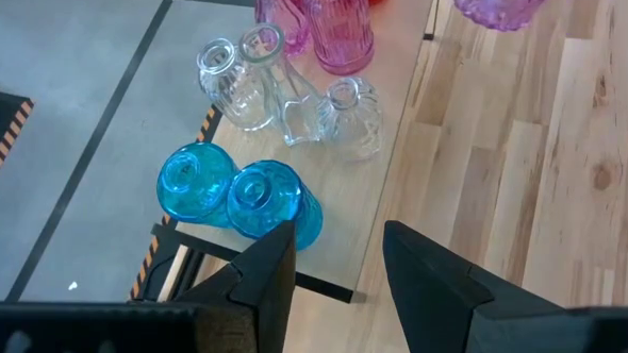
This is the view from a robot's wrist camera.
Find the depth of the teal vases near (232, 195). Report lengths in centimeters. Maybe 25.1 centimetres.
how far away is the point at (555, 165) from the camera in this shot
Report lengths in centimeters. Approximately 43.8 centimetres.
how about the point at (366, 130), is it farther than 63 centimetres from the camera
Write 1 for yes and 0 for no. 0
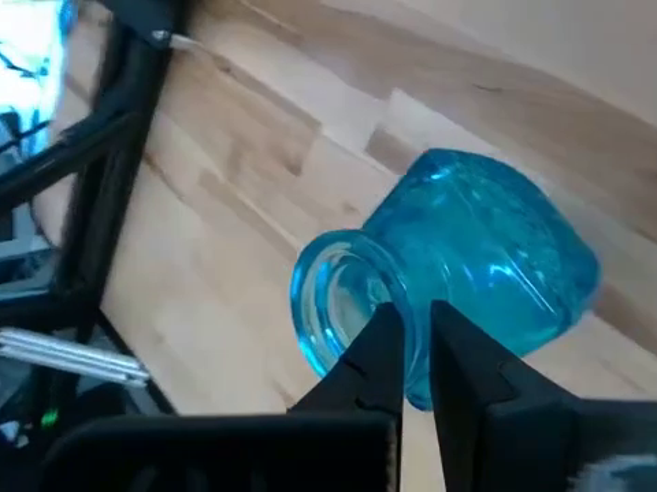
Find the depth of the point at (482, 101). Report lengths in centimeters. Maybe 23.6 centimetres.
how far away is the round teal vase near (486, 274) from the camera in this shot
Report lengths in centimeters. Approximately 12.1 centimetres.
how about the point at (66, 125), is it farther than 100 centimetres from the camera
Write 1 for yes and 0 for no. 0
